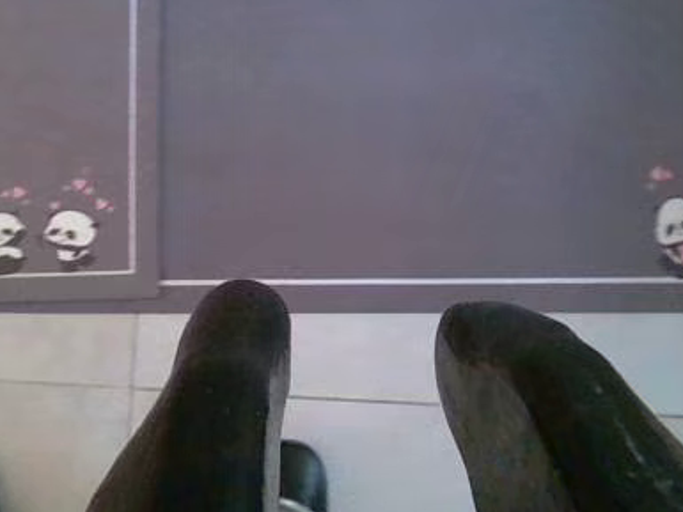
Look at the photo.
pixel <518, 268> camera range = 63.6 cm.
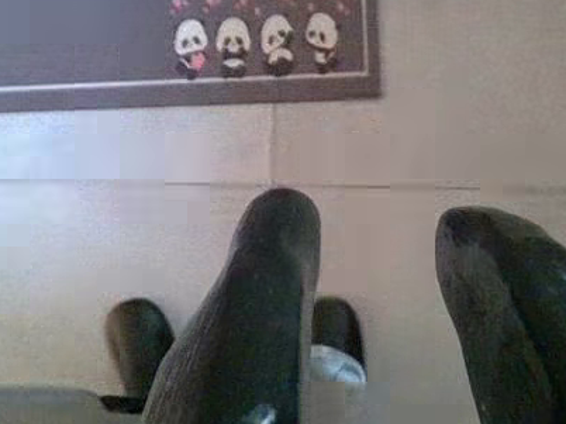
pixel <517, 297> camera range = 6.9 cm.
